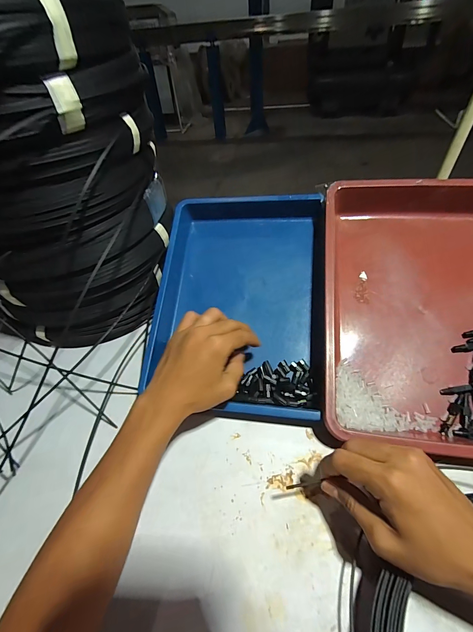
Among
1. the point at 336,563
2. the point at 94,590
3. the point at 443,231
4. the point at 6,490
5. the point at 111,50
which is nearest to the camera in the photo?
the point at 94,590

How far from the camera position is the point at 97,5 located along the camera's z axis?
277 mm

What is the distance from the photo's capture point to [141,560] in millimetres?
279

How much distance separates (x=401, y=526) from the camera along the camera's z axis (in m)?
0.213

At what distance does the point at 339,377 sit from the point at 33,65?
1.388ft

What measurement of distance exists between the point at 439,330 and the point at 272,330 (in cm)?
21.5

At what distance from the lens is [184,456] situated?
1.138ft

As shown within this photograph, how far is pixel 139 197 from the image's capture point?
0.385 meters

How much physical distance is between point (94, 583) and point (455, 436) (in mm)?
373

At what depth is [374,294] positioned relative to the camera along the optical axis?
0.416 meters

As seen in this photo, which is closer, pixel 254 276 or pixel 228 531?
pixel 228 531

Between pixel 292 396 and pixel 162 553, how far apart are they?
0.683ft

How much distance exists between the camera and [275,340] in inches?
16.45

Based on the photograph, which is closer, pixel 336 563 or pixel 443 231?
pixel 336 563

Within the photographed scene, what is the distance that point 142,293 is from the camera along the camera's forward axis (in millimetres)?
460

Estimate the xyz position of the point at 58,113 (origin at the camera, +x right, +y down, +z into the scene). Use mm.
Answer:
(-158, -180, 267)

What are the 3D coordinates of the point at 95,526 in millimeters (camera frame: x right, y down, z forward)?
(-105, 156, 224)

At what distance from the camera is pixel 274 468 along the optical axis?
333 mm

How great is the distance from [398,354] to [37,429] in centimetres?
47.7

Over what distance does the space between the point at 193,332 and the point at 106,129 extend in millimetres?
232

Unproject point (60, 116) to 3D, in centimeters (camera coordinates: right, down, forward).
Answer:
(-15.9, -17.9, 27.0)

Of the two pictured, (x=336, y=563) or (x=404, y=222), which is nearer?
(x=336, y=563)

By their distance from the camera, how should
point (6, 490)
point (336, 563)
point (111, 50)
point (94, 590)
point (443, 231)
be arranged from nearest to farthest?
1. point (94, 590)
2. point (336, 563)
3. point (111, 50)
4. point (6, 490)
5. point (443, 231)
